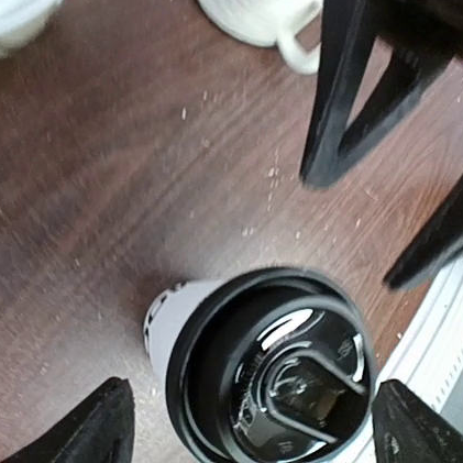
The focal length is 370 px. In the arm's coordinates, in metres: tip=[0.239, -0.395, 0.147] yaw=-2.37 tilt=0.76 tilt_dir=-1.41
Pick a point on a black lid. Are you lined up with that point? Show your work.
Black lid: at (276, 377)
Where the gripper would land if lowered straight down: (229, 385)
Offset right in the image ≈ 0.018 m
Offset up in the image ≈ 0.001 m
Image right, in the arm's axes = (cos(yaw), sin(yaw)) = (cos(-2.37), sin(-2.37)) = (-0.717, -0.697)
Image up, in the arm's axes = (-sin(yaw), cos(yaw)) = (0.697, -0.717)
Move = offset right · image right + offset up · image up = 0.018 · (-0.717, -0.697) + 0.001 · (0.697, -0.717) = (-0.012, -0.013) m
New position = tip + move = (0.239, -0.395) + (-0.012, -0.013) = (0.227, -0.408) m
Distance to move = √((-0.012)² + (-0.013)²) = 0.018 m
Lined up (within 0.02 m)? 0.018 < 0.02, so yes
